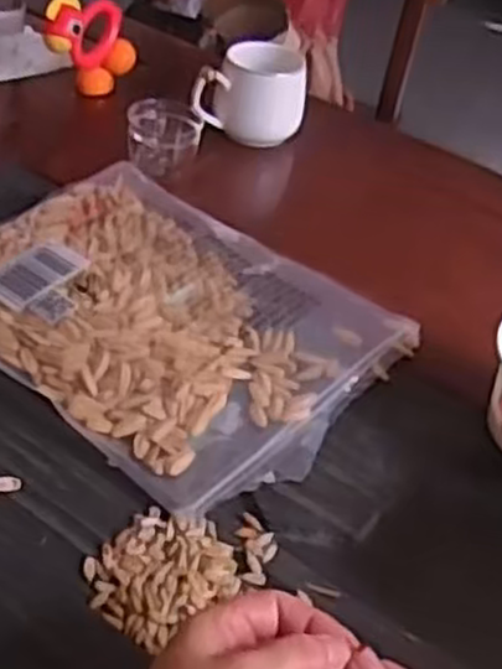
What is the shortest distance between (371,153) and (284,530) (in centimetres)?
48.2

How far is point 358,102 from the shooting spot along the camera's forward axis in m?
1.72

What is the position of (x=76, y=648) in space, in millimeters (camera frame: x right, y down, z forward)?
(-87, 156, 471)

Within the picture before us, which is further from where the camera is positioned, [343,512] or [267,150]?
[267,150]

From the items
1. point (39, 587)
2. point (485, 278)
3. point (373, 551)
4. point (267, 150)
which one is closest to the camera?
point (39, 587)

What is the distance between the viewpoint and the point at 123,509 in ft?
1.81

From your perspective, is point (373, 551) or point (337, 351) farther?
point (337, 351)

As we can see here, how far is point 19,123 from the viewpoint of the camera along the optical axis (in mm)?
1014

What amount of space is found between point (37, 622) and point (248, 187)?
1.817 feet

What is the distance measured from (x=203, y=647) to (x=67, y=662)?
0.10 m

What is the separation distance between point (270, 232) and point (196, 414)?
1.249ft

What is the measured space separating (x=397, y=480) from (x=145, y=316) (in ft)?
0.65

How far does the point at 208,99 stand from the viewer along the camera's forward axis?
89.4cm

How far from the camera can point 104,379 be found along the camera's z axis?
0.62 metres

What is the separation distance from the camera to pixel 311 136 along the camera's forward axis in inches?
36.88

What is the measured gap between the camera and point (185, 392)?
0.62m

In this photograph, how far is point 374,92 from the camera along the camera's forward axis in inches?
67.11

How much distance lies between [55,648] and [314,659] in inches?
5.66

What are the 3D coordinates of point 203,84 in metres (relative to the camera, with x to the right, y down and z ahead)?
(-0.043, -0.223, 0.870)

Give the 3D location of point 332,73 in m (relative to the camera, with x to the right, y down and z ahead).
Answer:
(0.125, -0.404, 1.526)

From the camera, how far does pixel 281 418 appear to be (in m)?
0.61

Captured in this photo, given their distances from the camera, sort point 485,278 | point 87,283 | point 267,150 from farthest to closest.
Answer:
point 267,150
point 485,278
point 87,283
